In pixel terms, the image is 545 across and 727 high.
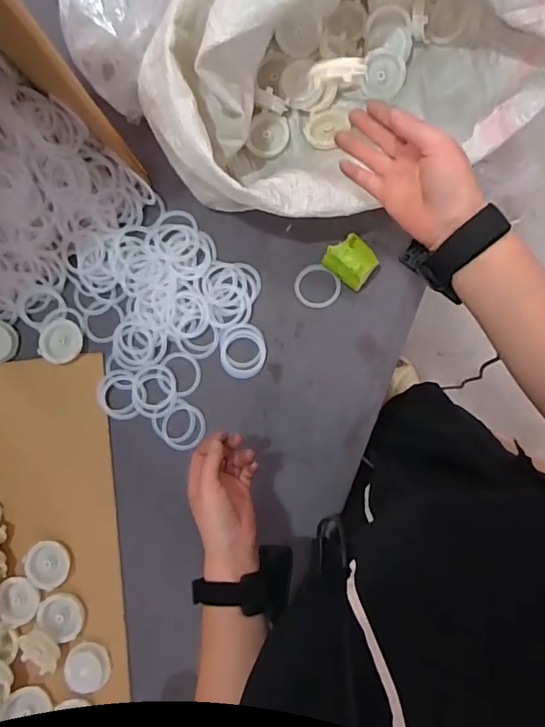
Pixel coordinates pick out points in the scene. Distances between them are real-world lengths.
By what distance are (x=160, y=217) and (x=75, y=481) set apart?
373 millimetres

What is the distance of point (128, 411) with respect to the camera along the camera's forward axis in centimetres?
64.7

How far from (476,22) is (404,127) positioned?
1.233 ft

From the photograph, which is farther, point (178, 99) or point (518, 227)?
point (518, 227)

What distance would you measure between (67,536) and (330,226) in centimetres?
53.6

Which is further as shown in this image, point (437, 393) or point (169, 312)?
point (437, 393)

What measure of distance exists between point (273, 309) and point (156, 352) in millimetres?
165

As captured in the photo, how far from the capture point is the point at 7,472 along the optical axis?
2.187 ft

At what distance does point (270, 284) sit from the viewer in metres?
0.645

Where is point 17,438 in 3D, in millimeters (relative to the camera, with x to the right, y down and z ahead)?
(-349, 103, 669)

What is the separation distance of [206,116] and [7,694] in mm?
750

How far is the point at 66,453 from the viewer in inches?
26.03

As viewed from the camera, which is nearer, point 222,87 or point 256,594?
point 256,594

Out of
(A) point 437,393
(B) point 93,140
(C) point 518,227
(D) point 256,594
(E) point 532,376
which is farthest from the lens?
(C) point 518,227

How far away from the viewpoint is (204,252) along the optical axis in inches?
25.53

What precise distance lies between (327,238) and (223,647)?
1.580 feet

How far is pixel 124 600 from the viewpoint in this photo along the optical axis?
2.089ft

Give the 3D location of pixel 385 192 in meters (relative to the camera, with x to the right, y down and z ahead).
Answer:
(0.098, -0.149, 0.427)

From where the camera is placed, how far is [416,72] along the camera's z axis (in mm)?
633

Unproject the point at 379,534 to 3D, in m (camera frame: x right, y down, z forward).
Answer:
(0.109, 0.173, 0.495)

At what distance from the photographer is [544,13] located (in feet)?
1.625

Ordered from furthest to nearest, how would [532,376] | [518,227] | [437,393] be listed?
[518,227] > [437,393] > [532,376]

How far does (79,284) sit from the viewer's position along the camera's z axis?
66.1 centimetres
